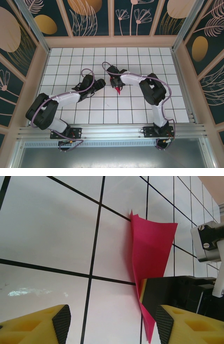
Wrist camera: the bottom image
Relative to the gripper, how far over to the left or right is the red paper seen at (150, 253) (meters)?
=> right by 0.064 meters
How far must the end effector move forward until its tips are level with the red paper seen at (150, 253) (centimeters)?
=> 14.7 centimeters
